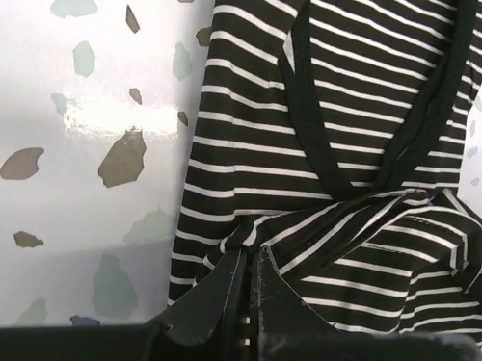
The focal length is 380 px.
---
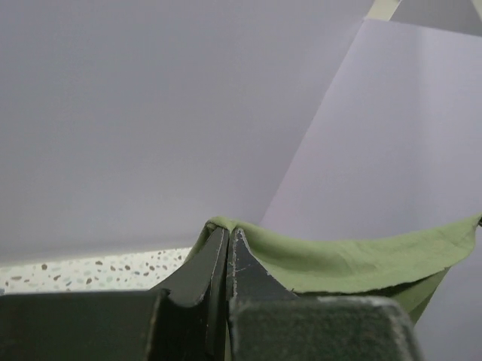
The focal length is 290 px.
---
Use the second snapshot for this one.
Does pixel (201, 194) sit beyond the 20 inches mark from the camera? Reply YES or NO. YES.
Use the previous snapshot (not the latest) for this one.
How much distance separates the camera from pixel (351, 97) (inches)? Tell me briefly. The z-distance from the camera to pixel (351, 97) is 7.4 inches.
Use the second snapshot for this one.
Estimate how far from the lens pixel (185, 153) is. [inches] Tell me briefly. The camera is separated from pixel (185, 153) by 33.3 inches.
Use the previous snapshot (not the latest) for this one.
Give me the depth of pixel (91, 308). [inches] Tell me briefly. The scene depth at pixel (91, 308) is 5.6 inches.
